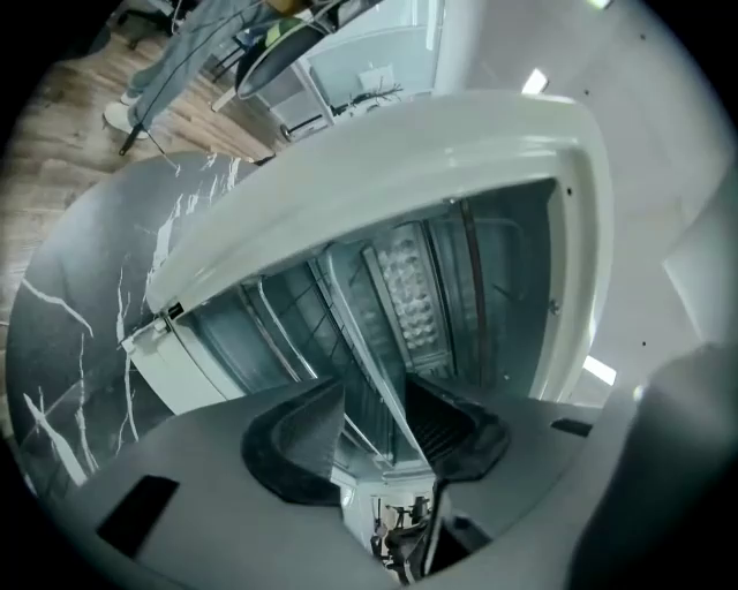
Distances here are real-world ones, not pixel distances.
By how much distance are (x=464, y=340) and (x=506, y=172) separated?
28.8 cm

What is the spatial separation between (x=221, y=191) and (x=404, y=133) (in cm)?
25.4

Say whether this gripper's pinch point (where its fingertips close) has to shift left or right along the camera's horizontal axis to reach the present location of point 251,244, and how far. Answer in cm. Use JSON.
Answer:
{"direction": "left", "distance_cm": 4.8}

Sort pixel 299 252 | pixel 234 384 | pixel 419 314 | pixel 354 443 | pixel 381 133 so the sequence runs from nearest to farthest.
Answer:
pixel 381 133
pixel 299 252
pixel 234 384
pixel 354 443
pixel 419 314

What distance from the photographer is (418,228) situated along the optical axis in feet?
0.862

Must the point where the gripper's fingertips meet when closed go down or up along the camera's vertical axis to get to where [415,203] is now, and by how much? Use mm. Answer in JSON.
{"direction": "up", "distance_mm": 79}

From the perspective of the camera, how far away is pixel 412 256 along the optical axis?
28.5cm

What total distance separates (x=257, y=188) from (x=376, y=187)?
0.120 ft

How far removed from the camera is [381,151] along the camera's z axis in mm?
38

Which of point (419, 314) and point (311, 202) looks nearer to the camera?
point (311, 202)

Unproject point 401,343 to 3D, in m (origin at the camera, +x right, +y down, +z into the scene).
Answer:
(0.063, 0.109, 0.361)

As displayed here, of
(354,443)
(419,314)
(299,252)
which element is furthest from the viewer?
(419,314)

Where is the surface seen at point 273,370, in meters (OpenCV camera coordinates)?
(-0.088, 0.070, 0.137)

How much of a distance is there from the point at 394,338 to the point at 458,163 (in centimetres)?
33.5

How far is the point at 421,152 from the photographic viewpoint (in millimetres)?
37

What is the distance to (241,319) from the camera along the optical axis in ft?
0.419

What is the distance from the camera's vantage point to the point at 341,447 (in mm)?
193

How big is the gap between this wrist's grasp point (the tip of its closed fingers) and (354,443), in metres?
0.212

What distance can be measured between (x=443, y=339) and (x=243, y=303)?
1.142ft

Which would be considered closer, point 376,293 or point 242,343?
point 242,343

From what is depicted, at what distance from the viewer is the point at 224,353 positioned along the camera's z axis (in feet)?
0.349

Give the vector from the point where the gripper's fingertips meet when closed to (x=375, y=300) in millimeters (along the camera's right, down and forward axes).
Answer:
(-3, -41, 200)

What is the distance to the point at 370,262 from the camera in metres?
0.293

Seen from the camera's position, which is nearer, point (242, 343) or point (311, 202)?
point (311, 202)

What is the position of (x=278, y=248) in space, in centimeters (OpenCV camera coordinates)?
(-3.0, -1.4, 5.1)

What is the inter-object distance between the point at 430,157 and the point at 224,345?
16.6cm

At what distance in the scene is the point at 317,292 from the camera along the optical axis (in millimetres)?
258
